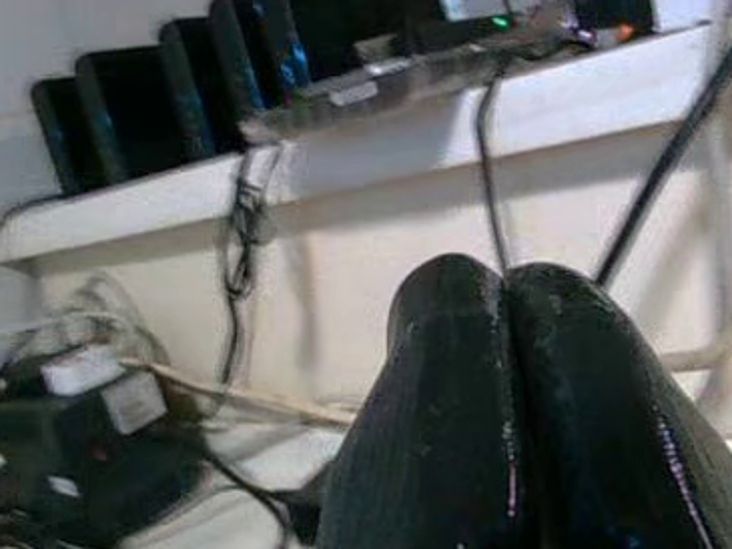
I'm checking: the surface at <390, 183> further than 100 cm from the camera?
nope
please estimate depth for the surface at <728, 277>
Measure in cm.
34 cm
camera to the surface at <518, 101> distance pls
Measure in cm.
38 cm
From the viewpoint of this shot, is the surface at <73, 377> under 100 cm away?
yep
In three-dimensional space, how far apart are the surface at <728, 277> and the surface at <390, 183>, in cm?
21 cm
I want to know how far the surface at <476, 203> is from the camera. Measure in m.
0.44 m
